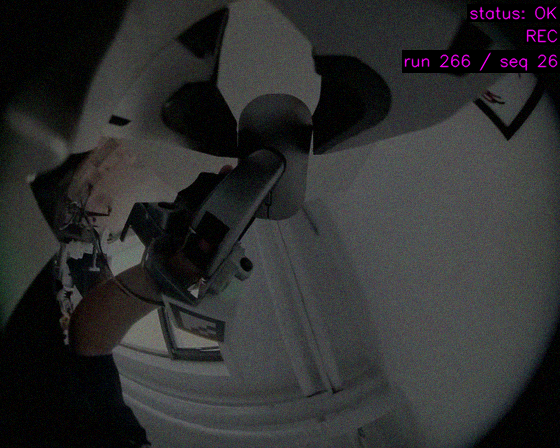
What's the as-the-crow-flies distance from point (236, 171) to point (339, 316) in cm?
~116.9 centimeters

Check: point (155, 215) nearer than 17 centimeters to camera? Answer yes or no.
Yes.

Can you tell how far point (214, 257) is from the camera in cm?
I'd estimate 9.7 centimeters.

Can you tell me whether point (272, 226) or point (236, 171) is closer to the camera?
It's point (236, 171).

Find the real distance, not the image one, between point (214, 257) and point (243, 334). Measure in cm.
My estimate is 115.7 centimeters.

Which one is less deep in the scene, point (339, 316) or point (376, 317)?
Point (376, 317) is closest.

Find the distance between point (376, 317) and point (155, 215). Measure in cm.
About 92.6 centimeters.

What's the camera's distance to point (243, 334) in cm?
Estimated at 83.8 centimeters.

